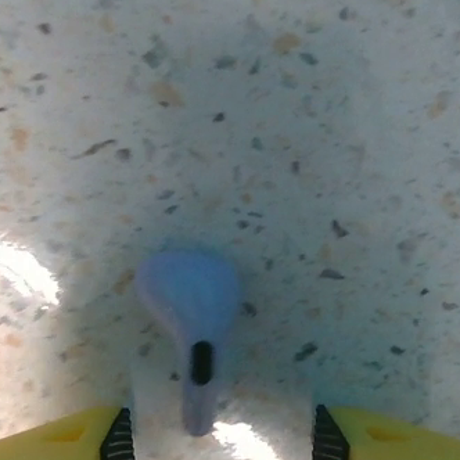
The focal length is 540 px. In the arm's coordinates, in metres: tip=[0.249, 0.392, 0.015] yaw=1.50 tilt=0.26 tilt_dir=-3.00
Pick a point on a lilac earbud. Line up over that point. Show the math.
Lilac earbud: at (189, 288)
Going straight down, the gripper lands at: (222, 423)
Gap right in the picture ~ -0.005 m
Gap up in the picture ~ 0.028 m
Picture right, in the arm's axes = (cos(yaw), sin(yaw)) = (cos(1.50), sin(1.50)) = (0.071, 0.997)
Picture up, in the arm's axes = (-sin(yaw), cos(yaw)) = (-0.997, 0.071)
Move = gap right * picture right + gap up * picture up = -0.005 * (0.071, 0.997) + 0.028 * (-0.997, 0.071) = (-0.028, -0.003) m
New position = tip + move = (0.249, 0.392) + (-0.028, -0.003) = (0.221, 0.389) m
Distance to move = sqrt((-0.028)**2 + (-0.003)**2) = 0.028 m
Lined up before moving (within 0.02 m)? 0.028 >= 0.02, so no
